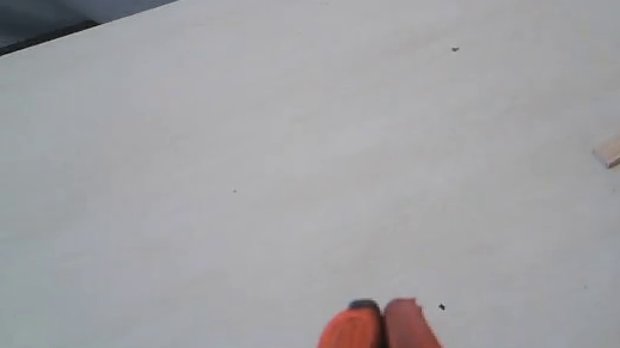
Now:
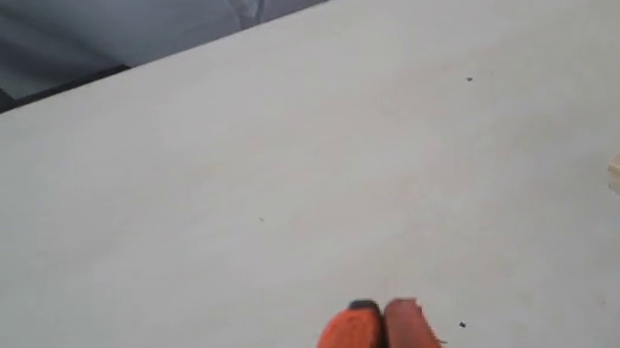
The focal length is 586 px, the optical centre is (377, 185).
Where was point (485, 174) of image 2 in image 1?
[471, 150]
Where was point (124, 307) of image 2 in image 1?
[94, 282]
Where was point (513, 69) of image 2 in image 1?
[502, 41]
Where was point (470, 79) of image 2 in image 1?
[455, 49]
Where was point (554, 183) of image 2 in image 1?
[542, 162]
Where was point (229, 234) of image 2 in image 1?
[205, 208]
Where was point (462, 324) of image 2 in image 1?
[442, 306]
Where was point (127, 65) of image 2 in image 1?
[94, 21]
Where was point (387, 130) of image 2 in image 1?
[371, 102]
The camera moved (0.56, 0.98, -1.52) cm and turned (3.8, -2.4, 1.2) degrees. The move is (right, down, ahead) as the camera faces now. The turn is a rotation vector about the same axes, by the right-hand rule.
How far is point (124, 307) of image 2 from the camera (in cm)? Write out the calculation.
In image 1: (94, 282)
Lens distortion: small
With the camera's turn undone = (94, 282) rotated by (-3.8, 2.4, -1.2) degrees = (123, 326)
Parallax in y = 326 - 307 = 19 px
Pixels from centre = 326 - 185 = 141 px
Depth = (focal length × move down - pixels from centre × move ahead) / parallax = (586 × 0.98 - 141 × (-1.52)) / 19 = (574.28 - (-214.32)) / 19 = 788.6 / 19 = 41.5 cm
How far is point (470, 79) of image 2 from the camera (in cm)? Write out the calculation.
In image 1: (455, 49)
Lens distortion: small
With the camera's turn undone = (455, 49) rotated by (-3.8, 2.4, -1.2) degrees = (476, 87)
Parallax in y = 87 - 79 = 8 px, too small to triangulate
Depth ≈ 53.1 cm
